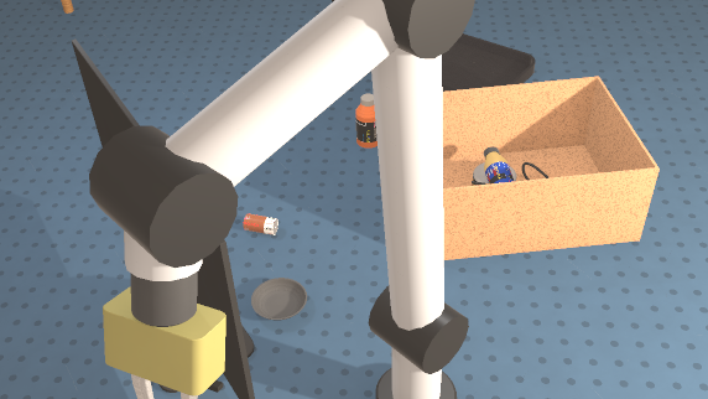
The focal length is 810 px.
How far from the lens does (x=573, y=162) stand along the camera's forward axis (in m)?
1.703

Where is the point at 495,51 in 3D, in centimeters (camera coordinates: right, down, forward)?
(35.2, -36.9, 203.5)

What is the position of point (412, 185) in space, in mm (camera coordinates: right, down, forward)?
(65, -16, 904)

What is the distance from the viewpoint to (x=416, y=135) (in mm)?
856

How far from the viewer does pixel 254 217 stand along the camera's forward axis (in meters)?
1.558

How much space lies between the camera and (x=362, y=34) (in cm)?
73.5

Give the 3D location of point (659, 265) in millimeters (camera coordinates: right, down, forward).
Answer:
(545, 118, 1478)

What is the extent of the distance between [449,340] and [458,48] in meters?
1.124

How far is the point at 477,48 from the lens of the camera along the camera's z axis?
2063mm

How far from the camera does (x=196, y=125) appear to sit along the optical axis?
28.11 inches

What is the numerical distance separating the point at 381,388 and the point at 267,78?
0.672 meters

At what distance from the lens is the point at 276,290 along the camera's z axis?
1.448 meters

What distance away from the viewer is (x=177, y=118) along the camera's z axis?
188.2 cm

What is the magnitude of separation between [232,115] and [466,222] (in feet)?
2.641

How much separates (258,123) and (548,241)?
0.914m

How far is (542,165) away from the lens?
170.0cm
